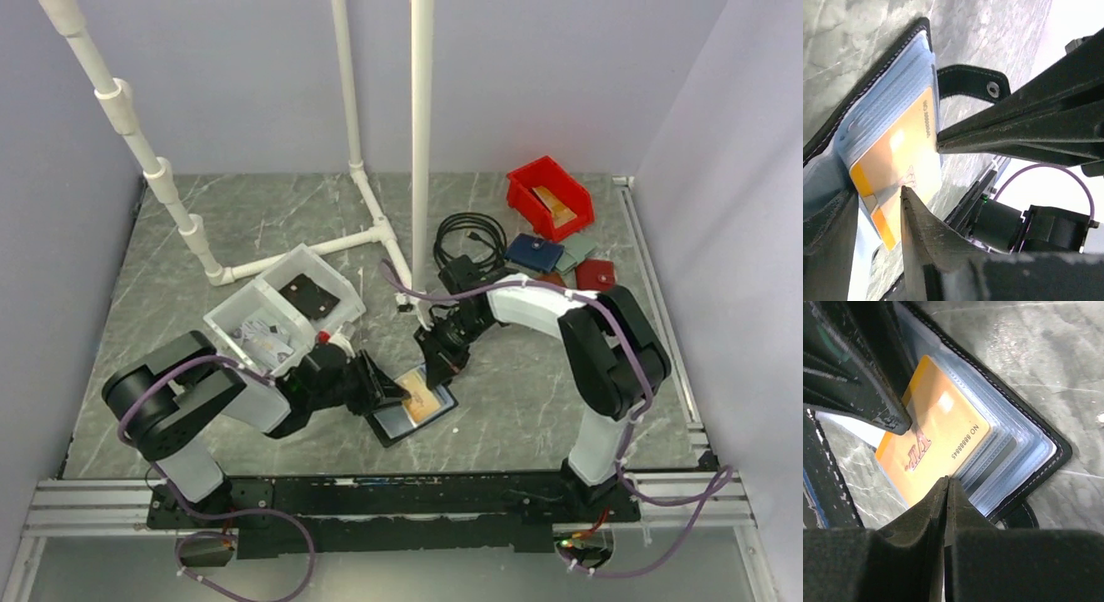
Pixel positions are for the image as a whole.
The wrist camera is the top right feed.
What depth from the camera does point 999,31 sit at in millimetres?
308

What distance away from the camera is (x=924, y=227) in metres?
0.09

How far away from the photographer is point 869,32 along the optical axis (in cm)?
12.3

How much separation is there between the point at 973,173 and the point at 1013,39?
0.17 metres

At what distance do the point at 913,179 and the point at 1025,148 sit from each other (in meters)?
0.06

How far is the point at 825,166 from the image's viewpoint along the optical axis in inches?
4.74

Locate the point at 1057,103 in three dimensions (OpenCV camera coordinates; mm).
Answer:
(43, -20, 144)

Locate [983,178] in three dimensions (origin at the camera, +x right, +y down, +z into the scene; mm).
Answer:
(43, 44, 499)

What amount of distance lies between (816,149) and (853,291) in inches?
4.52

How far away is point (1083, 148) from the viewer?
0.552 ft

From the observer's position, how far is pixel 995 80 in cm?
18.3

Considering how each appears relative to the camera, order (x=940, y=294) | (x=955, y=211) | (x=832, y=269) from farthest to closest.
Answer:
(x=955, y=211), (x=832, y=269), (x=940, y=294)

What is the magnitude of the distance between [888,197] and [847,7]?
3.35 inches

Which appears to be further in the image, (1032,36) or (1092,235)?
(1032,36)

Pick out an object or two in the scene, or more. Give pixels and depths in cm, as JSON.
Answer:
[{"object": "black card holder", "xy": [874, 87], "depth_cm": 13.3}, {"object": "gold-tan credit card", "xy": [896, 149], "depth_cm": 14.2}]

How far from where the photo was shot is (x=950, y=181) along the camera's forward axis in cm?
32.2

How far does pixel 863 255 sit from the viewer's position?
0.18 metres

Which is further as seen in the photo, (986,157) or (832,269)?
(986,157)
